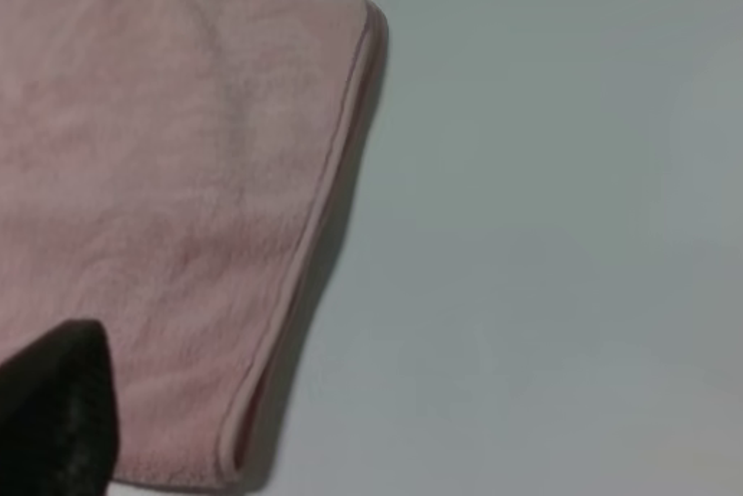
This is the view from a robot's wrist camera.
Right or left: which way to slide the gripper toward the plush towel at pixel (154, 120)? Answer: left
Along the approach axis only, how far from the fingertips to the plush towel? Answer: That'd be 0.371 m.
